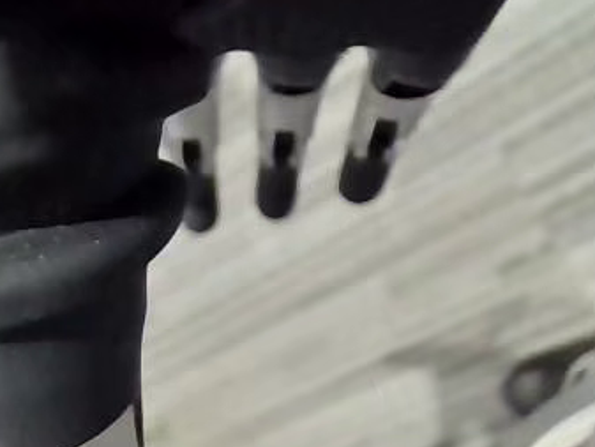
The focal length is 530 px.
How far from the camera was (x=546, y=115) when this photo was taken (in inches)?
22.43

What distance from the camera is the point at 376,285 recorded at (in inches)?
23.34

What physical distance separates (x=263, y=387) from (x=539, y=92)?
0.43 meters

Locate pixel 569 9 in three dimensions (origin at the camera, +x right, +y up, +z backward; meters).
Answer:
(0.263, 0.206, -0.581)

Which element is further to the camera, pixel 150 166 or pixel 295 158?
pixel 295 158

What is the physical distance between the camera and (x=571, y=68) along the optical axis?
0.57 meters

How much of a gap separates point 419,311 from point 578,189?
0.19m

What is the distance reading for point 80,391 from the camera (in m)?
0.07

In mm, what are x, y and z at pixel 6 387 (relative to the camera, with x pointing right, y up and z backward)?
(-37, -21, -62)

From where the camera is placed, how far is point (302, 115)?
5.77 inches

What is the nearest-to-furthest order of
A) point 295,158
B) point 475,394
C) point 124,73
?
1. point 124,73
2. point 295,158
3. point 475,394

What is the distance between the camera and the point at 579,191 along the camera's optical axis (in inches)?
21.58

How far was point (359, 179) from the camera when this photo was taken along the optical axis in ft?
0.55

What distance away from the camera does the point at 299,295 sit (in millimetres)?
620

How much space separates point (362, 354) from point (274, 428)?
0.14 metres

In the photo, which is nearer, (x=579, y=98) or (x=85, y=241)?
(x=85, y=241)

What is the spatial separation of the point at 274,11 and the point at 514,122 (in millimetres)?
550

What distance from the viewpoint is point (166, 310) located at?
2.224 ft

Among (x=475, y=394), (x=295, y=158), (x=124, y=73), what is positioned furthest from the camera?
(x=475, y=394)

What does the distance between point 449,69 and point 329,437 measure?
21.39 inches

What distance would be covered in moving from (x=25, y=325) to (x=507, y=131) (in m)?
0.58

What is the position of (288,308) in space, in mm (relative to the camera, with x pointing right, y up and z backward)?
(-11, -100, -622)
